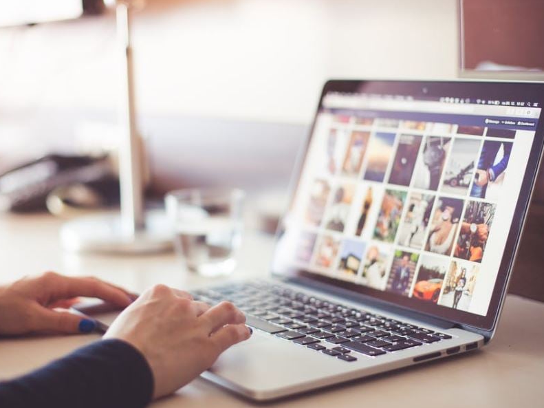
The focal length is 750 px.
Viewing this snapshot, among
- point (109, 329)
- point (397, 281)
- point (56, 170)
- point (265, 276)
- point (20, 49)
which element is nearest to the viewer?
point (109, 329)

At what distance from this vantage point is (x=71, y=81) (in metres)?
2.15

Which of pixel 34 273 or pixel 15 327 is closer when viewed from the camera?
pixel 15 327

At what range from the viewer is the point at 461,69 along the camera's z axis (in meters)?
1.08

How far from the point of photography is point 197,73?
66.6 inches

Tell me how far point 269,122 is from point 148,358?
35.2 inches

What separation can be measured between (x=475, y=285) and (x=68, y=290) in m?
0.48

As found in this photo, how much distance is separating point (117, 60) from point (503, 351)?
143cm

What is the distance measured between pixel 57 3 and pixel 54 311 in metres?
0.83

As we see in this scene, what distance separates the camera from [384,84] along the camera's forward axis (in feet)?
3.28

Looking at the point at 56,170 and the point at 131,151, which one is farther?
the point at 56,170

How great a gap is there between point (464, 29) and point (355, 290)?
0.41 metres

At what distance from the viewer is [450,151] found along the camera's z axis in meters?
0.90

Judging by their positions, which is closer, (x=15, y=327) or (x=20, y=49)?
(x=15, y=327)

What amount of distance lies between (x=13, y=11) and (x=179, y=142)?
47 cm

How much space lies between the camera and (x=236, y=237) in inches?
46.1

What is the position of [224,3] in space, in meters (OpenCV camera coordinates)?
(-0.10, -0.42, 1.57)

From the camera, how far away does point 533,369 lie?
2.43 ft

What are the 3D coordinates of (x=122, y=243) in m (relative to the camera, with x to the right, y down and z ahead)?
(-0.26, 0.07, 1.28)

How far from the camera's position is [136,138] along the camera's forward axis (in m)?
1.34

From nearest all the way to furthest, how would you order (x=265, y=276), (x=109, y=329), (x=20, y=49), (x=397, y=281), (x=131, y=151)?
(x=109, y=329) → (x=397, y=281) → (x=265, y=276) → (x=131, y=151) → (x=20, y=49)

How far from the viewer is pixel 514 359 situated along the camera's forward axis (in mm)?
768

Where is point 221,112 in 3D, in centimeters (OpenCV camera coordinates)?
(-11, -20, 164)
